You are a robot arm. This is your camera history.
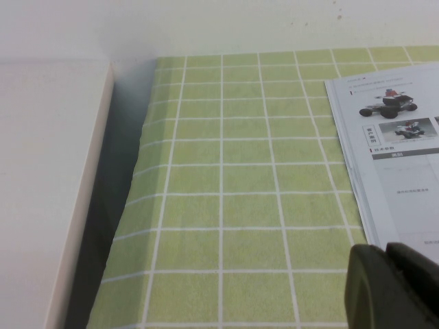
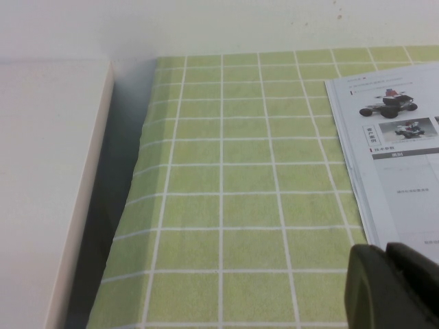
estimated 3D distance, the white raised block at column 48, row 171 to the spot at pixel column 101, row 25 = 23.7 cm.
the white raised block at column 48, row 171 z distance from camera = 39.9 cm.
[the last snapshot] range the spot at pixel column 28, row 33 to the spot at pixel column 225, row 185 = 35.7 cm.
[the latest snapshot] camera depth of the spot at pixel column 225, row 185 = 37.7 cm.
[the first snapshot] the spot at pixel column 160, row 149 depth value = 41.8 cm.
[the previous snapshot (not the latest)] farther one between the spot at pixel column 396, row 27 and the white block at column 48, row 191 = The spot at pixel column 396, row 27.
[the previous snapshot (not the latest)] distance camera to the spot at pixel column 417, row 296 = 8.4 cm.
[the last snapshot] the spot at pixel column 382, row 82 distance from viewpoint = 50.5 cm.
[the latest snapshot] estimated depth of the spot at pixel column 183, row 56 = 57.2 cm.
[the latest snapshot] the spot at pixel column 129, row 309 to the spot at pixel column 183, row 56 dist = 38.1 cm.
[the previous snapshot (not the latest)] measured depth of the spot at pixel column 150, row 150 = 41.8 cm.
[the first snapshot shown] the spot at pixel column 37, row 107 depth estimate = 48.5 cm.
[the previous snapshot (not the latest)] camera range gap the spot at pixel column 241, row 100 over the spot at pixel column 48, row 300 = 19.4 cm.
